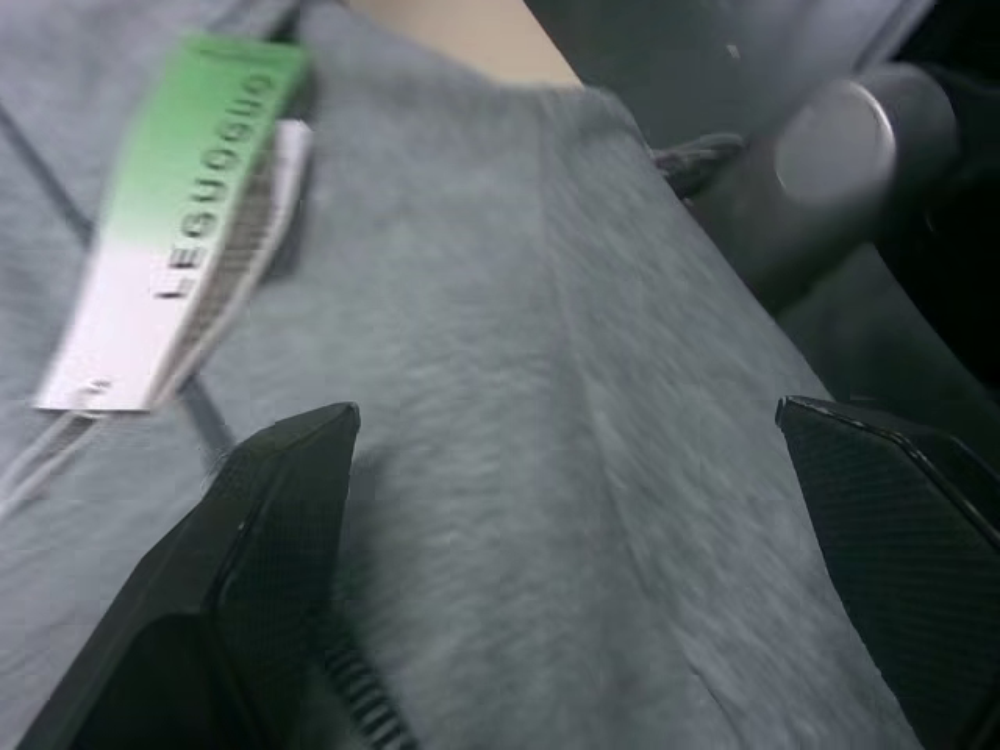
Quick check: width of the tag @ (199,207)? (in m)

0.038 m.

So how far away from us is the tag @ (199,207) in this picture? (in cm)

13.3 cm.

